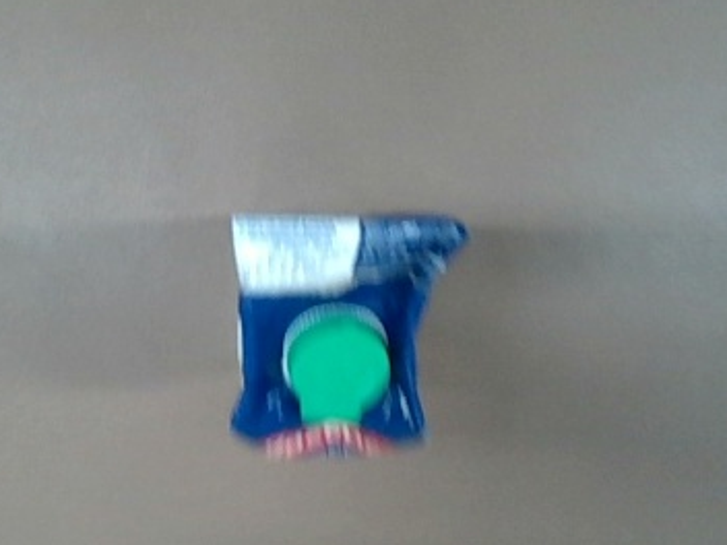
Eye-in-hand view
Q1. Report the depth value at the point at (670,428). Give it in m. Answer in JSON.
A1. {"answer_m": 0.458}

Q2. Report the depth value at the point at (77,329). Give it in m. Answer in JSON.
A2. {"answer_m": 0.417}

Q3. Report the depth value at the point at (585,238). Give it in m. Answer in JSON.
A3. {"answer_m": 0.445}

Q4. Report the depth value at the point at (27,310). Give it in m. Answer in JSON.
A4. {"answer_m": 0.413}

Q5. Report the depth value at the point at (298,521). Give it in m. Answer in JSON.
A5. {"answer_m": 0.439}

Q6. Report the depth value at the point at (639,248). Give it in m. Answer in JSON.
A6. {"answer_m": 0.448}

